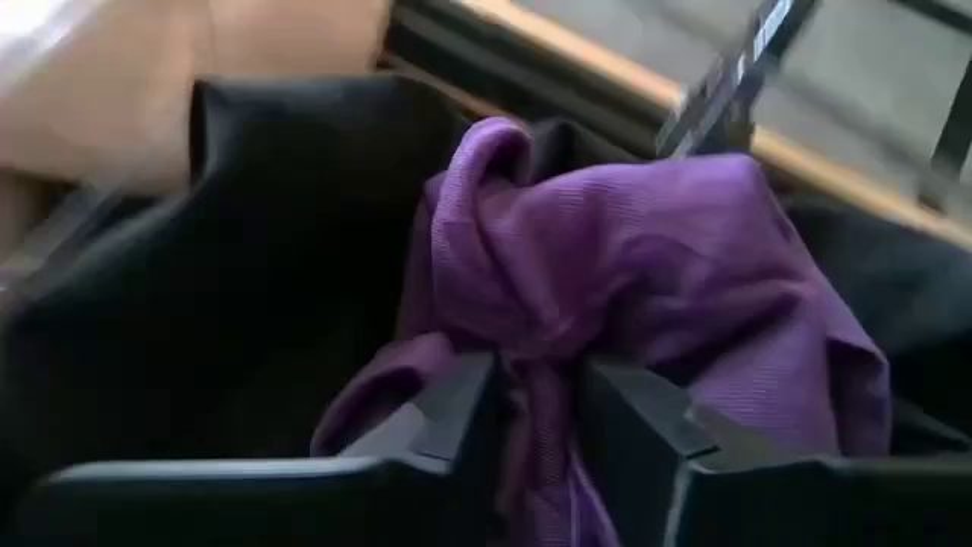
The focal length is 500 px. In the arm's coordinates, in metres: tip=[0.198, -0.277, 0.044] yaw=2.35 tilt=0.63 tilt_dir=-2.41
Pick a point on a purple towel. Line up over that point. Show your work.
Purple towel: pixel (638, 260)
Going straight down, the gripper lands at: (541, 359)
Gap right in the picture ≈ 0.016 m
Gap up in the picture ≈ 0.016 m
Picture right, in the arm's axes = (cos(yaw), sin(yaw)) = (cos(2.35), sin(2.35)) = (-0.703, 0.711)
Picture up, in the arm's axes = (-sin(yaw), cos(yaw)) = (-0.711, -0.703)
Move = gap right × picture right + gap up × picture up = 0.016 × (-0.703, 0.711) + 0.016 × (-0.711, -0.703) = (-0.023, 0.000) m
New position = tip + move = (0.198, -0.277) + (-0.023, 0.000) = (0.175, -0.277) m
Distance to move = √((-0.023)² + 0.000²) = 0.023 m
Lined up before moving (within 0.02 m)? 0.023 ≥ 0.02, so no
